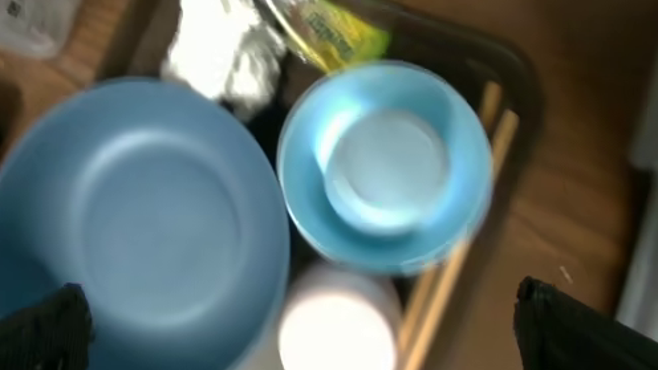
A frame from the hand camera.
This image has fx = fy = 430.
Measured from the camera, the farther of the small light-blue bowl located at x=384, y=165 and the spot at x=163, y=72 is the spot at x=163, y=72.
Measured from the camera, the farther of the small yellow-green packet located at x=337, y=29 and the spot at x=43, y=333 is the small yellow-green packet located at x=337, y=29.
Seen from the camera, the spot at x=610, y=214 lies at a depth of 0.290 meters.
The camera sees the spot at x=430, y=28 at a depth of 0.303 meters.
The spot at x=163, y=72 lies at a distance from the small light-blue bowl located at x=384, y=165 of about 0.179 meters.
